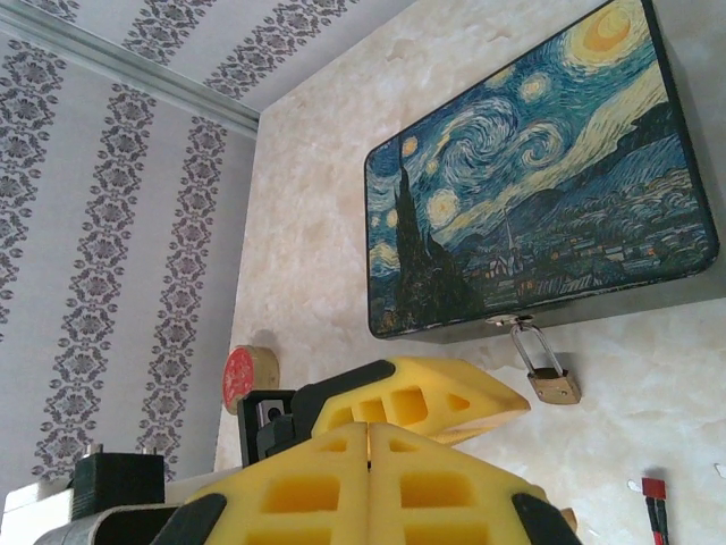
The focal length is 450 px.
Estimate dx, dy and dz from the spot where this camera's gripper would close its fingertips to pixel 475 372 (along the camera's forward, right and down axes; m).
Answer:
(0.042, 0.033, -0.006)

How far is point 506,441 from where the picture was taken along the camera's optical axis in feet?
1.176

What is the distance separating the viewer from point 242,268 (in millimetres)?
774

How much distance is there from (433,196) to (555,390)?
0.168 metres

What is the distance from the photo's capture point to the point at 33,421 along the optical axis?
0.622 m

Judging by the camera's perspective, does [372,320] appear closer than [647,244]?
No

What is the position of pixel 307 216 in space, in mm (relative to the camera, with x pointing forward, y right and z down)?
(645, -80, -88)

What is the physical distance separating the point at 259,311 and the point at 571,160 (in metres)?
0.534

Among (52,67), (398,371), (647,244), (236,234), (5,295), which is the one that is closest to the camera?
(398,371)

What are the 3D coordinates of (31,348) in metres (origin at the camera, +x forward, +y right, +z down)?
(0.628, -0.472, 0.101)

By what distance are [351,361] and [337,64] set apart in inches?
17.25

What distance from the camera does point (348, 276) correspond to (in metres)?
0.548

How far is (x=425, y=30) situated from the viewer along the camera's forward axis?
0.523m

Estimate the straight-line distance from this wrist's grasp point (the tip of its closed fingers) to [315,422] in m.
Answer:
0.055

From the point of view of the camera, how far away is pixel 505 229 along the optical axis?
0.296 metres

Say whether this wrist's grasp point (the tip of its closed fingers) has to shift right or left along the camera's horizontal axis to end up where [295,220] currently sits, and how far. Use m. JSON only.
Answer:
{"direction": "left", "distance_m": 0.102}

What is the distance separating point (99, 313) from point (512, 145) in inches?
25.88

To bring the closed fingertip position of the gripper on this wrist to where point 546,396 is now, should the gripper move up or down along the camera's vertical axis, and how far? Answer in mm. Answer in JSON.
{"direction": "down", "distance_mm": 53}

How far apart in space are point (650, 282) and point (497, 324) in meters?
0.100

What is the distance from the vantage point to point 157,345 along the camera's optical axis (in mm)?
741

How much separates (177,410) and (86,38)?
611 millimetres

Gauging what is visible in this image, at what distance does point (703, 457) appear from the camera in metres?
0.264

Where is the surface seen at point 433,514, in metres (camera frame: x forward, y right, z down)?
(0.059, 0.009, 0.032)

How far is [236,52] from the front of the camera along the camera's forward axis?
0.704 metres

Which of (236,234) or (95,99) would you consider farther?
(236,234)

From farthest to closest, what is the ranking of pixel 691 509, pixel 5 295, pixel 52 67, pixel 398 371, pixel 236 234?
pixel 236 234 > pixel 52 67 > pixel 5 295 > pixel 691 509 > pixel 398 371
